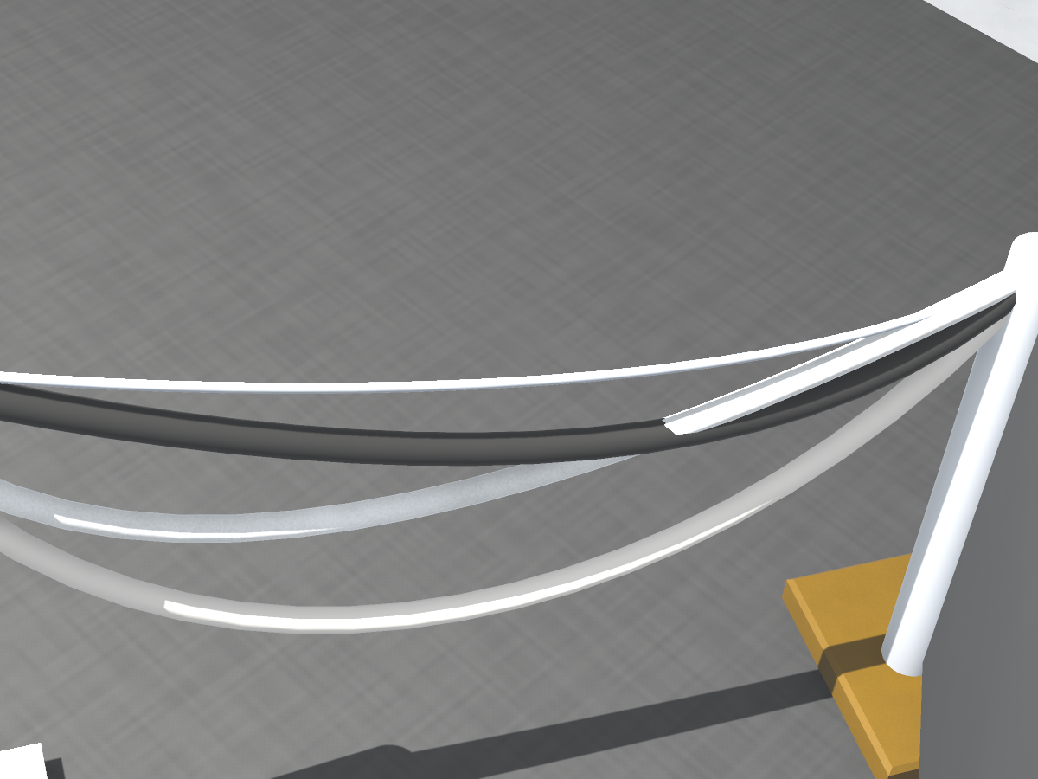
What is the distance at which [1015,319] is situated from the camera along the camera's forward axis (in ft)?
2.061

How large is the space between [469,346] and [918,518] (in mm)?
209

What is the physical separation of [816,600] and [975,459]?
0.128 metres

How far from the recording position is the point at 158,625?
76.8 cm

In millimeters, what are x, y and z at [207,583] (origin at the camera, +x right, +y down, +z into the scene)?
(-122, 76, 784)

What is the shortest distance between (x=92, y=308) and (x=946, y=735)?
46.1 cm

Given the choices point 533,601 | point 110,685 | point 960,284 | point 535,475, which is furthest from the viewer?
point 960,284

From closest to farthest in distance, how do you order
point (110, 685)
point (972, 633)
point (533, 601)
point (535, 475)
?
point (972, 633), point (535, 475), point (533, 601), point (110, 685)

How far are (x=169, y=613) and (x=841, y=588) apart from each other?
0.967ft

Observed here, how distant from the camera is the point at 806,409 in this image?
0.630m

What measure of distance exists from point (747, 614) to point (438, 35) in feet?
1.320

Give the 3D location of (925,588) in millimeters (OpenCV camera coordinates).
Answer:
(147, 72, 722)

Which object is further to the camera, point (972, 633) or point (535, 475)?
point (535, 475)

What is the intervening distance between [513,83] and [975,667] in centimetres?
54.5

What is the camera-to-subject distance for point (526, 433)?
60.6 centimetres

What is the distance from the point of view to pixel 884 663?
2.495ft

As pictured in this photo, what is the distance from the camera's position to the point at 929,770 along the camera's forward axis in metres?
0.600

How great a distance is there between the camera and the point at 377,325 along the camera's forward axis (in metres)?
0.894

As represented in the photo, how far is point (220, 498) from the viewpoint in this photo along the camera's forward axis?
81.5 centimetres

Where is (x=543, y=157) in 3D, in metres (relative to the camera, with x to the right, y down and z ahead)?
(0.012, -0.114, 0.986)

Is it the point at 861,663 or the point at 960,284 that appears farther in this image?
the point at 960,284

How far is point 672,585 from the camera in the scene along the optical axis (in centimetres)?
80.0
